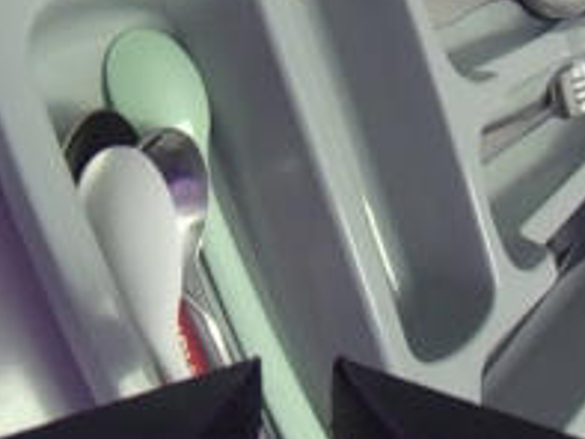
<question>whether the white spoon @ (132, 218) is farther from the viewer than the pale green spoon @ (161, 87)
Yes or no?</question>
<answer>No</answer>
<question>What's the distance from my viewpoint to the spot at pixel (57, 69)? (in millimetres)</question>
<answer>157 millimetres</answer>
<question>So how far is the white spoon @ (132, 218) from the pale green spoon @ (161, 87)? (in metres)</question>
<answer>0.041 metres</answer>
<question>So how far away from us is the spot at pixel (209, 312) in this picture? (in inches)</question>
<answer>7.1 inches</answer>
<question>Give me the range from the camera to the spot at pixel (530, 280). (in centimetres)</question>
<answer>21.3 centimetres</answer>
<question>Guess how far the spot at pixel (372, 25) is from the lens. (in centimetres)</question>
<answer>19.2 centimetres</answer>
